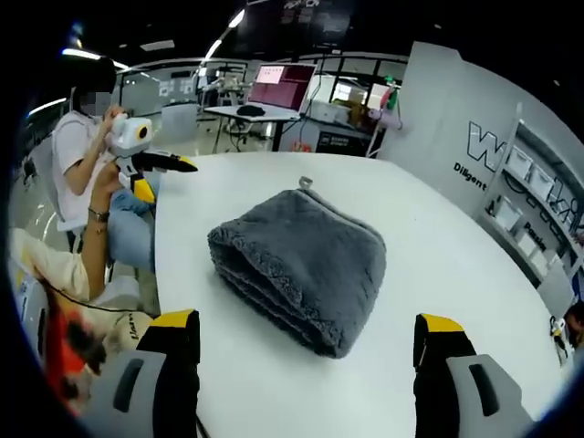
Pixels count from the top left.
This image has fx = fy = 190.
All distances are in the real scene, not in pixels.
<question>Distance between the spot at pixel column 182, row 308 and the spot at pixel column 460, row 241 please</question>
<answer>713 mm</answer>
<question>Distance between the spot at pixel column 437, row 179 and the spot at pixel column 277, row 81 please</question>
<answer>2383 mm</answer>
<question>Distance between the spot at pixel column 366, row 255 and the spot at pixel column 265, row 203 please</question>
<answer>145 mm</answer>
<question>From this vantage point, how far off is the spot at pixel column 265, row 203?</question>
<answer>254 mm</answer>
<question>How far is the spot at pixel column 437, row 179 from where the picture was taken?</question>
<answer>2093 mm</answer>
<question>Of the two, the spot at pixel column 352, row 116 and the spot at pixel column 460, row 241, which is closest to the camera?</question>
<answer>The spot at pixel column 460, row 241</answer>
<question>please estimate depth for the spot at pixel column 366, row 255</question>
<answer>213 mm</answer>
